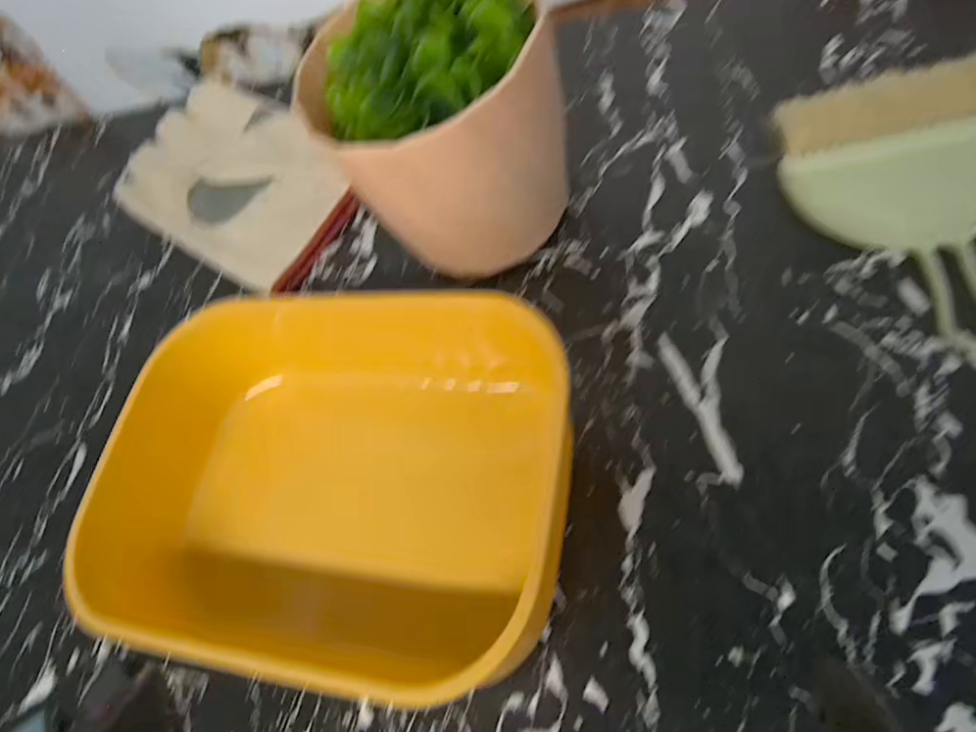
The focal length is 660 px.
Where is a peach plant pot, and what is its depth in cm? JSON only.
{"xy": [467, 187], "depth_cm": 32.1}
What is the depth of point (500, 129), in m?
0.31
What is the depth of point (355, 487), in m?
0.36
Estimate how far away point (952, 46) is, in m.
0.37
